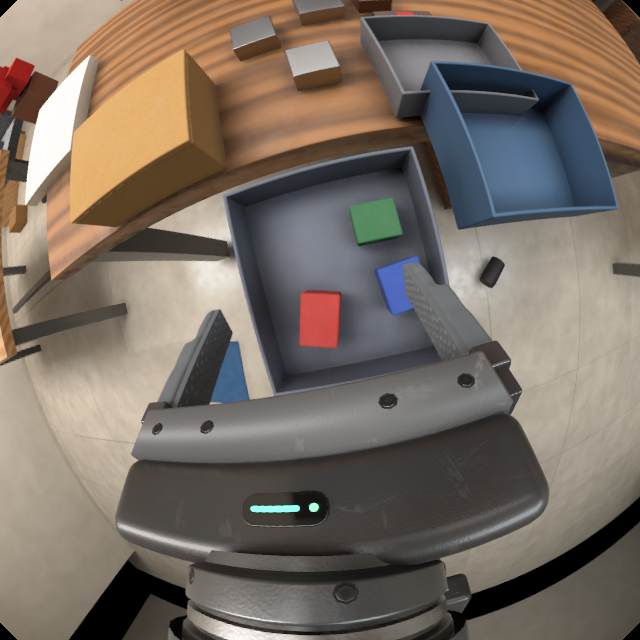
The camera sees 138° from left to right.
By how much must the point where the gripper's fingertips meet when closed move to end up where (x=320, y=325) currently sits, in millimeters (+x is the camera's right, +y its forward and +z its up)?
(5, 86, -16)

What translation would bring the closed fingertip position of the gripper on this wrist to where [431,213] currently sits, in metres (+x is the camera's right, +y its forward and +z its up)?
(0.100, 0.046, 0.079)

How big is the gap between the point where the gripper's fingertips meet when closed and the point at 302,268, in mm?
122

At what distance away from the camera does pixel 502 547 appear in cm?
122.8

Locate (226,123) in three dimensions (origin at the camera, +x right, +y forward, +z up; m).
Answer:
(-0.116, 0.252, 0.244)

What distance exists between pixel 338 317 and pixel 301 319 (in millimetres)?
34

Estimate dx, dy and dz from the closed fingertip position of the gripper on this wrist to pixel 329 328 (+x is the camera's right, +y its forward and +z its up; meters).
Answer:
(0.014, 0.085, -0.019)

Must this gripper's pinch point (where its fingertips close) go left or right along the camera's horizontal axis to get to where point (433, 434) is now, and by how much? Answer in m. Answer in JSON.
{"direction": "right", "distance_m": 0.030}

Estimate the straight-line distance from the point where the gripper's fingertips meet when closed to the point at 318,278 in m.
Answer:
0.118

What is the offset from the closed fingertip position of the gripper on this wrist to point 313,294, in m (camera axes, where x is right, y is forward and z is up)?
(-0.001, 0.081, 0.011)

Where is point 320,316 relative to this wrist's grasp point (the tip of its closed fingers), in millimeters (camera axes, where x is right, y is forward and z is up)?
(5, 84, -8)

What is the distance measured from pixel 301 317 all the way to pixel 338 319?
34mm

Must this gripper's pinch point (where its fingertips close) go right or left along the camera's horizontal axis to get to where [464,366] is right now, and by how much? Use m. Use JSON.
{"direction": "right", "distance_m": 0.043}

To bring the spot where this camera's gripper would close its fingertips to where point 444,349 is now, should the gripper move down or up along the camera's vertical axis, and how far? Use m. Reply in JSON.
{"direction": "down", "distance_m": 0.023}

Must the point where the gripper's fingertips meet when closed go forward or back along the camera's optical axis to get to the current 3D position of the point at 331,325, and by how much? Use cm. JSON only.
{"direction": "forward", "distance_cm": 8.5}

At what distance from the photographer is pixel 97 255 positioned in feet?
1.143

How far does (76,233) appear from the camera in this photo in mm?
306

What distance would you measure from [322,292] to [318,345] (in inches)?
1.93

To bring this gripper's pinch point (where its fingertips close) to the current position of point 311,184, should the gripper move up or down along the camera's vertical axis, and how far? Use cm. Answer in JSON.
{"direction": "up", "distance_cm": 12.5}

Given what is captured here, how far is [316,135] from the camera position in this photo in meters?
0.246
